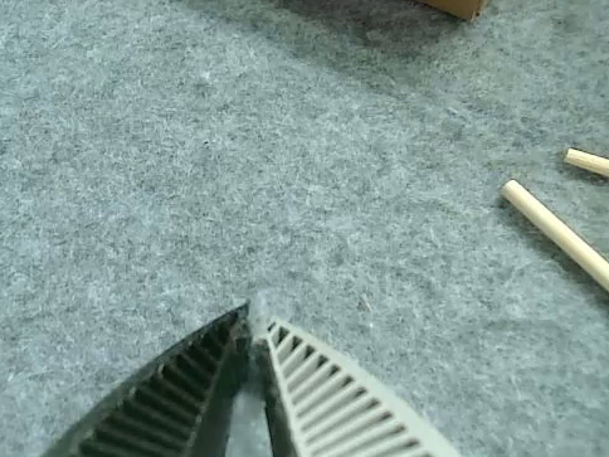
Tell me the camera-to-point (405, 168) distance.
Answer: Approximately 18.8 centimeters
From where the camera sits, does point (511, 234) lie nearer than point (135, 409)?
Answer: No
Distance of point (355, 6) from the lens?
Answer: Approximately 21.7 centimeters
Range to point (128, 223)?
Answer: Approximately 18.5 centimeters
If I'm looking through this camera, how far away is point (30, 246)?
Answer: Approximately 18.4 centimeters
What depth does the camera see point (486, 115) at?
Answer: Approximately 19.4 centimeters
